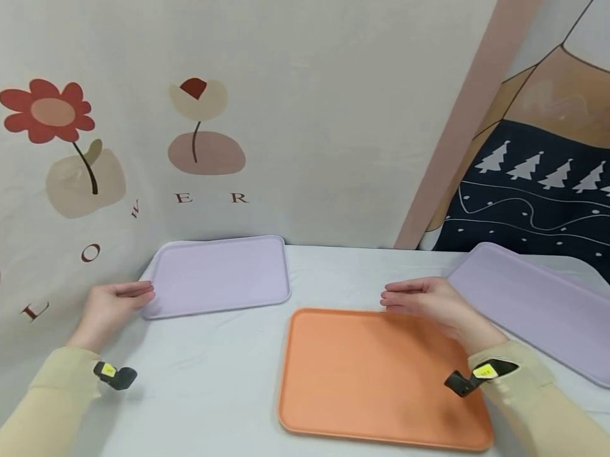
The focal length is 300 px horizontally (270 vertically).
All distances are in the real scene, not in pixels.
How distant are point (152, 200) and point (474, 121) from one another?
0.631 m

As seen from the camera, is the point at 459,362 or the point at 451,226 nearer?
the point at 459,362

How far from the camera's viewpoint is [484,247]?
0.688 meters

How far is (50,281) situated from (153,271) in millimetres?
221

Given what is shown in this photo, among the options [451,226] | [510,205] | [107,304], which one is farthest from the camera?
[451,226]

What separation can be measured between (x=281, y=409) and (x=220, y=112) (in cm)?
53.5

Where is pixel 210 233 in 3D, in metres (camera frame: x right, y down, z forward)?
(-0.237, 0.012, 0.742)

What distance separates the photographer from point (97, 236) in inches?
20.56

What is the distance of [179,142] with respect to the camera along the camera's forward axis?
553mm

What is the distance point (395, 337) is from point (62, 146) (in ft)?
2.058

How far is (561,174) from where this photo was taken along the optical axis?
0.557m

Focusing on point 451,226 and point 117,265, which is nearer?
point 117,265

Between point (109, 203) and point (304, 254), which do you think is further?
point (304, 254)

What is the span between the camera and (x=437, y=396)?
17.91 inches

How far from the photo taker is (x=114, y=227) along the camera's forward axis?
55.3 cm

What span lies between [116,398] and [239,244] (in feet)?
1.285

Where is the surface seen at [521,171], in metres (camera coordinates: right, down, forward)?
(0.411, -0.120, 0.576)

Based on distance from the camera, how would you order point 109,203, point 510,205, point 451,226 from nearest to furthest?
1. point 109,203
2. point 510,205
3. point 451,226

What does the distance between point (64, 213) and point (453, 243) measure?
0.784m

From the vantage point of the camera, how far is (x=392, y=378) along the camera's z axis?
1.552ft

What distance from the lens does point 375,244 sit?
72.4 cm

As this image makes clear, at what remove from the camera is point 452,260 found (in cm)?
68.1

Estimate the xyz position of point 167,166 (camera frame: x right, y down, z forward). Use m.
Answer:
(-0.274, -0.138, 0.592)
